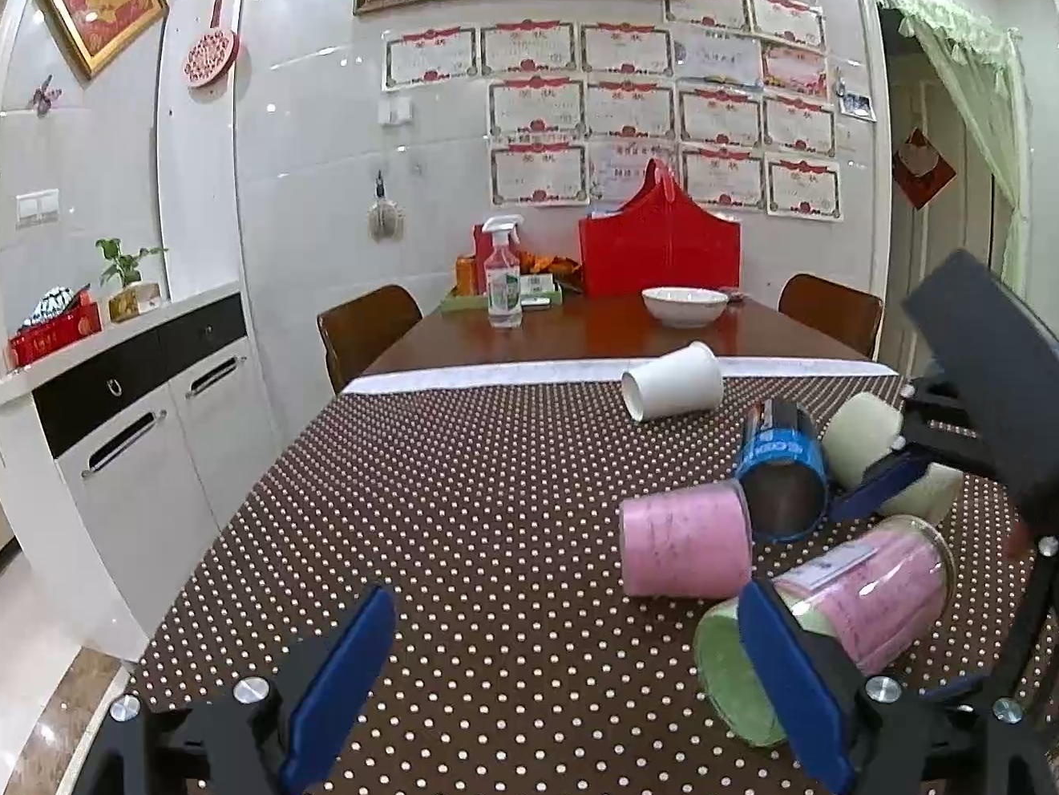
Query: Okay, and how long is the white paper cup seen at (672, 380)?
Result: Roughly 4.1 inches at its longest.
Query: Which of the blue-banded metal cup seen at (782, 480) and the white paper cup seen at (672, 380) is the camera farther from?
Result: The white paper cup is further away.
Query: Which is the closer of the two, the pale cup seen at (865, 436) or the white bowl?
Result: That's the pale cup.
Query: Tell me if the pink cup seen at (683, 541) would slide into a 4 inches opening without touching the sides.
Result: Yes.
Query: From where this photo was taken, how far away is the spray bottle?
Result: Around 35.0 inches.
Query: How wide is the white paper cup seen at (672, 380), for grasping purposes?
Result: Probably around 2.5 inches.
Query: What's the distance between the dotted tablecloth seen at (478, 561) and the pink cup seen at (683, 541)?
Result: I'd say 5.4 inches.
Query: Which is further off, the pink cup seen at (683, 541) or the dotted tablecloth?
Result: The dotted tablecloth.
